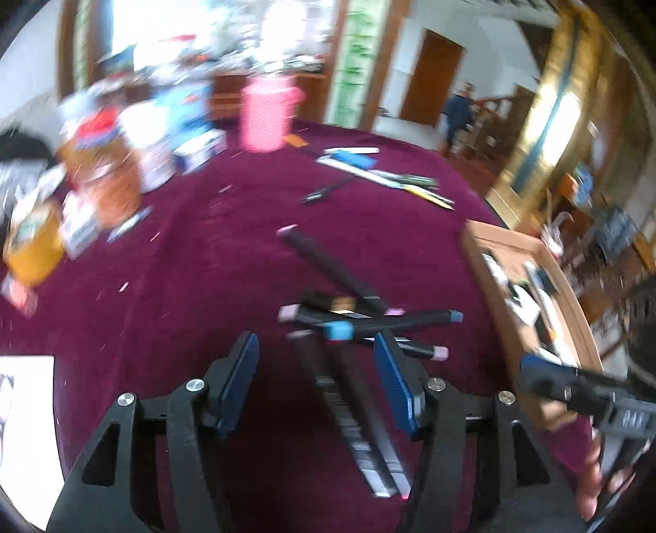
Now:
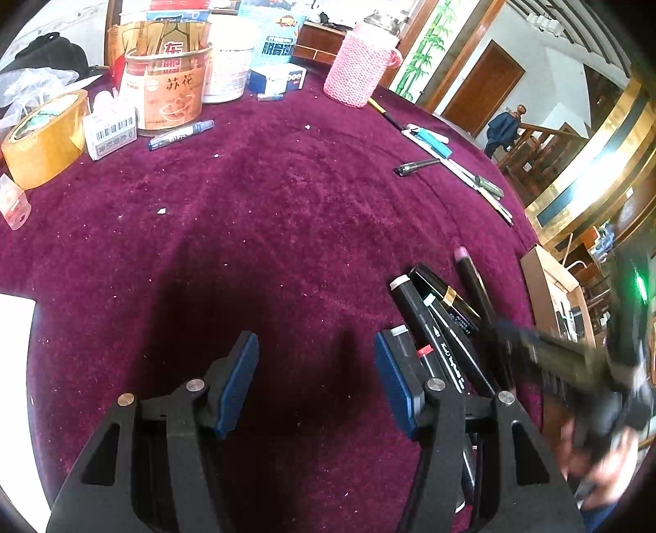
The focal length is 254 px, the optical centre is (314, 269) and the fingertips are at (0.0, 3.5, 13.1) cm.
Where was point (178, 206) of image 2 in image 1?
[132, 281]
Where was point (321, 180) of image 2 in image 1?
[235, 234]
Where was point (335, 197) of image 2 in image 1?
[248, 245]
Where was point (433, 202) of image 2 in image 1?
[349, 219]
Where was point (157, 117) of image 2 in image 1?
[108, 216]
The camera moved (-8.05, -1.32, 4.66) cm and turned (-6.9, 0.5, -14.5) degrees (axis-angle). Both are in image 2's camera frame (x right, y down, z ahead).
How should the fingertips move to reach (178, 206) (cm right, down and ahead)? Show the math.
Match in image 1: (132, 281)
Lens distortion: too large to triangulate
Estimated depth ≈ 15.0 cm
Right of the camera ≈ -9.3 cm
Down from the camera ≈ -4.3 cm
Offset = (right, down, depth) - fingertips = (-9.3, -4.3, 15.0) - (0.0, 3.5, 13.1) = (-9.3, -7.8, 1.9) cm
Between the fingers? no
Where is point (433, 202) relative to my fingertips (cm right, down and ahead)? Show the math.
Match in image 1: (349, 219)
Lens distortion: too large to triangulate
Estimated depth ≈ 26.1 cm
Right of the camera ≈ 13.6 cm
Down from the camera ≈ -7.6 cm
Offset = (right, down, depth) - fingertips = (13.6, -7.6, 26.1) - (0.0, 3.5, 13.1) = (13.6, -11.1, 13.0) cm
Between the fingers? no
